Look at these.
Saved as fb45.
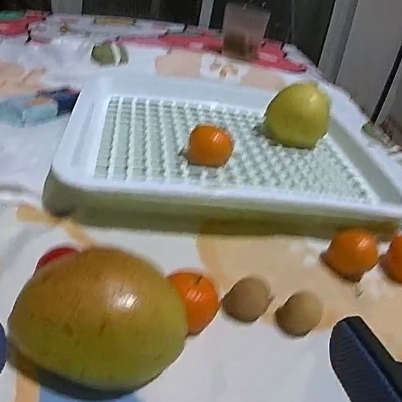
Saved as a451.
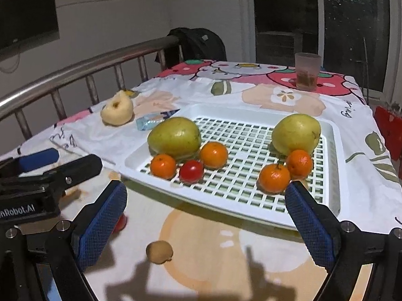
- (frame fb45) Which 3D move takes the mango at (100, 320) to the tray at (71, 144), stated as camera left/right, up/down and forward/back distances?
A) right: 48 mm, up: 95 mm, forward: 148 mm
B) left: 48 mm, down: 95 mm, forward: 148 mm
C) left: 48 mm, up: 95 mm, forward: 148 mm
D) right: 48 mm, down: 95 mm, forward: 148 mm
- C
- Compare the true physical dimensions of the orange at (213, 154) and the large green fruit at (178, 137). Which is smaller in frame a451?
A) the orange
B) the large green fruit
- A
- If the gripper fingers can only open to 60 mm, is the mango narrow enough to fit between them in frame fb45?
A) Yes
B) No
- B
